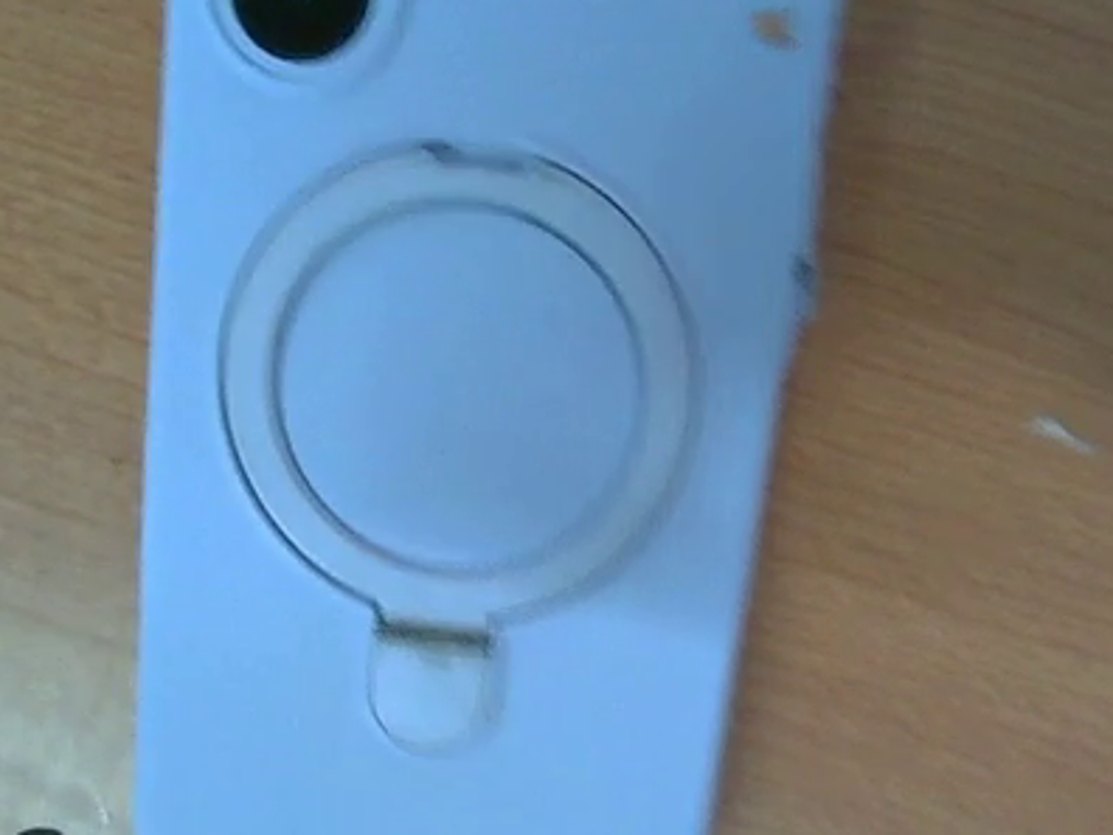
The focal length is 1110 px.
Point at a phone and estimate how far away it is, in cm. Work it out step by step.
Location: (496, 96)
Opposite edges: (152, 370), (777, 405)
Size in the image = √((777 − 152)² + (405 − 370)²) = 626 px
Actual size ≈ 7.4 cm
Distance from the camera = focal length × actual size / size in the image = 1110 × 7.4 / 626 = 13.1 cm
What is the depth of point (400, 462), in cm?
13.1
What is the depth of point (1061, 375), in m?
0.139
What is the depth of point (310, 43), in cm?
12.2
